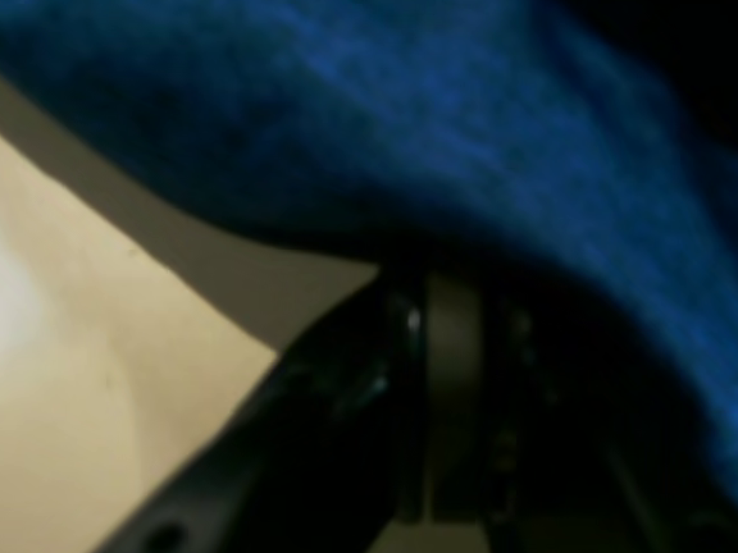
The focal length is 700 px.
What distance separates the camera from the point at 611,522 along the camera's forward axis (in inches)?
2.57

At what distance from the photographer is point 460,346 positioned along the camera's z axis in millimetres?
96

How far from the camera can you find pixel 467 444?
0.317 ft

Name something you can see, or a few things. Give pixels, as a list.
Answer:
- t-shirt [409,97]

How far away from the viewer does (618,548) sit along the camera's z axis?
0.06m

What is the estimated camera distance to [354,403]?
0.271ft
